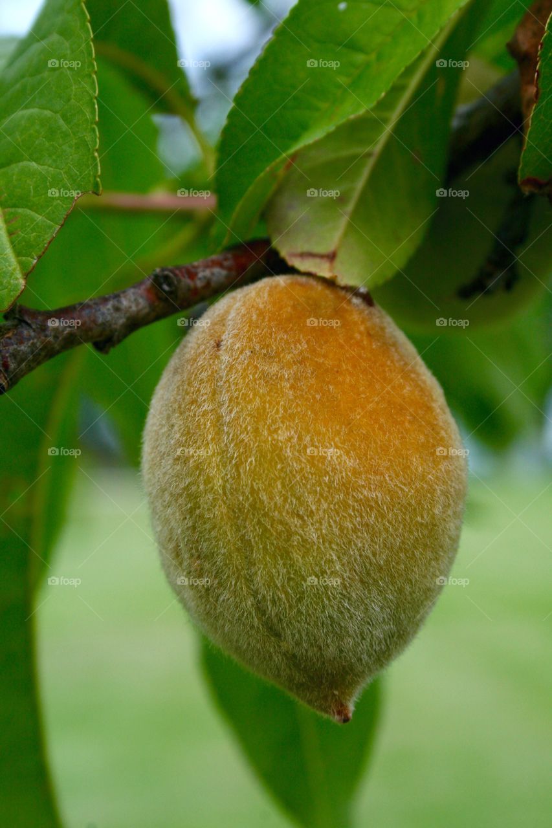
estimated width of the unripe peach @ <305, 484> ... 3.5 cm.
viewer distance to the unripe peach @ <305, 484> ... 12.2 cm.
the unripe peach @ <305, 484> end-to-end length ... 5.0 cm.
